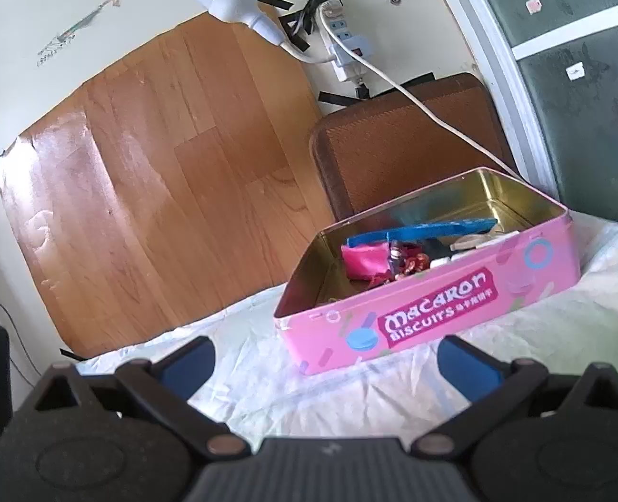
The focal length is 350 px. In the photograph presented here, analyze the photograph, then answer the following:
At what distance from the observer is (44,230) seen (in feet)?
2.06

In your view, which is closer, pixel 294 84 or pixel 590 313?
pixel 590 313

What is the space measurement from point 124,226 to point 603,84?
0.83 meters

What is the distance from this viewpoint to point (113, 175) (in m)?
0.60

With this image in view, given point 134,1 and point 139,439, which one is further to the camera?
point 134,1

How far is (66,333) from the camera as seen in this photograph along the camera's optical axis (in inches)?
27.33

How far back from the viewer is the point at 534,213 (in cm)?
35.9

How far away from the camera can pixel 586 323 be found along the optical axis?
209 mm

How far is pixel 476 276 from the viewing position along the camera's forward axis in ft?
0.90

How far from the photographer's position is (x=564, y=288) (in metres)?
0.26

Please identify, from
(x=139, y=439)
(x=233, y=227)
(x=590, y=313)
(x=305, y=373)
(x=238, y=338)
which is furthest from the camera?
(x=233, y=227)

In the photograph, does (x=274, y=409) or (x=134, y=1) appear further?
(x=134, y=1)

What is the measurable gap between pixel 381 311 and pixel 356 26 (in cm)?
54.0

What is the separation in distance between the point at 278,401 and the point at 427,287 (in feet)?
0.56

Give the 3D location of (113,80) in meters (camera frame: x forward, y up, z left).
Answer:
(0.560, 0.332, 0.387)

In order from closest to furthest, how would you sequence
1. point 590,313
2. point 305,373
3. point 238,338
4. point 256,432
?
1. point 590,313
2. point 256,432
3. point 305,373
4. point 238,338

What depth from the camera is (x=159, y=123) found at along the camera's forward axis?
1.901ft

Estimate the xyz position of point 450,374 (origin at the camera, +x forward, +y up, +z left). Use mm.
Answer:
(116, -45, -51)

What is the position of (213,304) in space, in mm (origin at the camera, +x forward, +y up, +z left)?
(681, -105, 190)

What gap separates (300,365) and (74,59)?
2.467ft

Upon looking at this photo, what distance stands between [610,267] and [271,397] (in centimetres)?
34.9

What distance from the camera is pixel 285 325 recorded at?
32.9 centimetres

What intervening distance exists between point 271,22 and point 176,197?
13.59 inches
